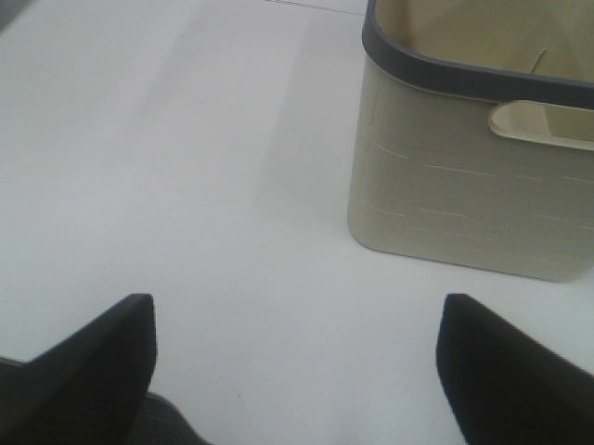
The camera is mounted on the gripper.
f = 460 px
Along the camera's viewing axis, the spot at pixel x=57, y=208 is 17.7 in out.
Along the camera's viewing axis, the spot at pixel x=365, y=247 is 17.2 in out.
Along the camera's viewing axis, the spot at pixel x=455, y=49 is 19.4 in out.
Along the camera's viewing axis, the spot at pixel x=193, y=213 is 17.8 in out.
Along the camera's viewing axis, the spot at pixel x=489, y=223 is 14.4 in out.
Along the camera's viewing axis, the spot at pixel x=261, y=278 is 16.2 in out.
